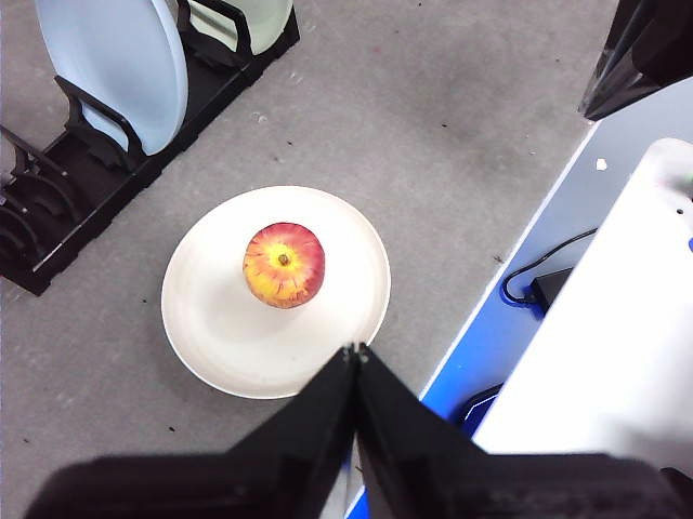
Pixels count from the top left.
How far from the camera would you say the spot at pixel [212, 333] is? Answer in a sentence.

The estimated depth of the spot at pixel [212, 333] from the camera is 43.5 cm.

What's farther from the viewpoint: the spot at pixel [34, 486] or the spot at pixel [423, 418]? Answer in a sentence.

Of the spot at pixel [34, 486] and the spot at pixel [423, 418], the camera is farther from the spot at pixel [34, 486].

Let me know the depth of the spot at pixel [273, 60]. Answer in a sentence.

In camera coordinates, the spot at pixel [273, 60] has a depth of 57.6 cm.

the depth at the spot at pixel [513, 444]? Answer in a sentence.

In camera coordinates, the spot at pixel [513, 444] has a depth of 37.7 cm.

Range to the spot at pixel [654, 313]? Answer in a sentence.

The distance between the lens and the spot at pixel [654, 313] is 41.9 cm.

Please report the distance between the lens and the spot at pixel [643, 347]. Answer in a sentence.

The distance from the camera to the spot at pixel [643, 347] is 40.8 cm.

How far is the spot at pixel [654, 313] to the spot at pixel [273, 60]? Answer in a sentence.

The estimated distance from the spot at pixel [273, 60] to the spot at pixel [654, 313] is 47.4 cm.

